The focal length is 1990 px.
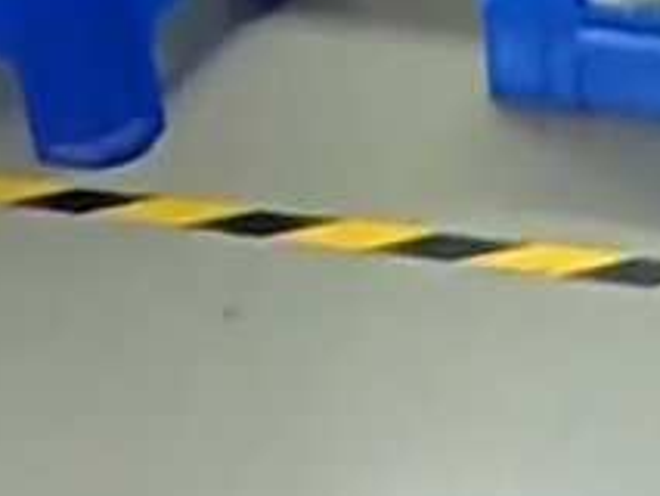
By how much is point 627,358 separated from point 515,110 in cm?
24.8

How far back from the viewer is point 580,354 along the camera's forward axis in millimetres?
1482

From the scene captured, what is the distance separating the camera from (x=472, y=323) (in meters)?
1.535

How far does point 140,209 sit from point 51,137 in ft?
0.892

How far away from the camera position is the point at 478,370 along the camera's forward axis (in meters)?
1.525

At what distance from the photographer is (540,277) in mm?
1513

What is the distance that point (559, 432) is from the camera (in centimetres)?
145.9

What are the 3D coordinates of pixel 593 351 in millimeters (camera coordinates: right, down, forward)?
(197, 78, 1481)

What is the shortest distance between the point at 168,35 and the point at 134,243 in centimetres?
21.1

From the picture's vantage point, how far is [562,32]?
59.43 inches

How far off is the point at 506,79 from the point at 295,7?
1.225 feet

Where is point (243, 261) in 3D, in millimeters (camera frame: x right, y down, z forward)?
(-72, 12, 1687)

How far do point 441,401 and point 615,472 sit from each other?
149 millimetres

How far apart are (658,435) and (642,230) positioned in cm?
15.5

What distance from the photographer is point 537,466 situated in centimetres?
146.6

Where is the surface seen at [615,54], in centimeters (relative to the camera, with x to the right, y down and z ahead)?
(22.0, -15.0, 152.4)

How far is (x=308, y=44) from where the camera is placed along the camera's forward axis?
195.6 cm

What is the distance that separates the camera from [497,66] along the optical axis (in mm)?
1552
